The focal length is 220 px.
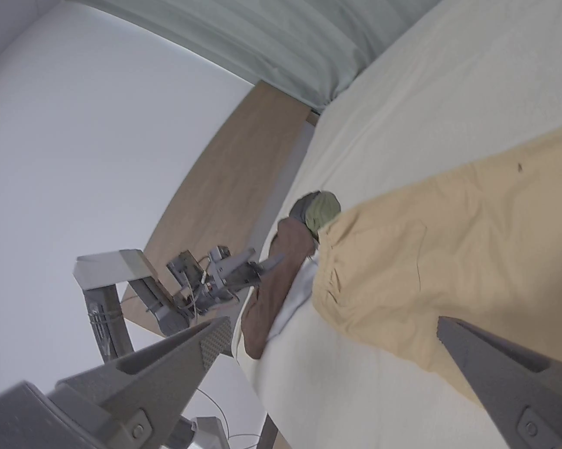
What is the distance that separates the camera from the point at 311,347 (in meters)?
0.398

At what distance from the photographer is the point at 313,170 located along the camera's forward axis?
0.909m

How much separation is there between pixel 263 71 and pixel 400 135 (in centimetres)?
120.3

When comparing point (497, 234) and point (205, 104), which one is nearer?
point (497, 234)

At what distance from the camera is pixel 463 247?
0.177 m

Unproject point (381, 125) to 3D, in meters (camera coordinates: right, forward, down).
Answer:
(0.257, 0.513, -0.261)

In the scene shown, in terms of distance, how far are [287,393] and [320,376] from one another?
0.384 feet

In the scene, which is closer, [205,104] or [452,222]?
[452,222]

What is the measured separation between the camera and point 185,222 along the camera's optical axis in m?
1.018

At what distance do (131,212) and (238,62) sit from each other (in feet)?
3.455

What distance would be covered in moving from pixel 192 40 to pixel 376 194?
1.534 metres

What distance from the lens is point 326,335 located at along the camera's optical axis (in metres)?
0.373

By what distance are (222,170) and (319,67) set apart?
2.624 feet

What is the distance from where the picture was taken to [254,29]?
1.018 meters

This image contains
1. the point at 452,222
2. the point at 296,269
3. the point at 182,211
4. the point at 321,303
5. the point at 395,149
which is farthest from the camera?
the point at 182,211

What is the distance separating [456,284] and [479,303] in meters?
0.032

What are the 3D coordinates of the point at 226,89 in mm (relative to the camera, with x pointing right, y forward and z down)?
(-373, 1277, -825)

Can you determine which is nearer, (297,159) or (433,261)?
(433,261)

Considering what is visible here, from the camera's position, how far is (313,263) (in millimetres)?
495

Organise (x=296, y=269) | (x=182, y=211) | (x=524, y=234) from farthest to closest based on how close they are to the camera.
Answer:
(x=182, y=211), (x=296, y=269), (x=524, y=234)

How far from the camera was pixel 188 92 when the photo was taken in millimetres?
1194

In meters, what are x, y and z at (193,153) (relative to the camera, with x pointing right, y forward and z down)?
(-0.463, 1.122, -0.354)

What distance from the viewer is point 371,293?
278 millimetres
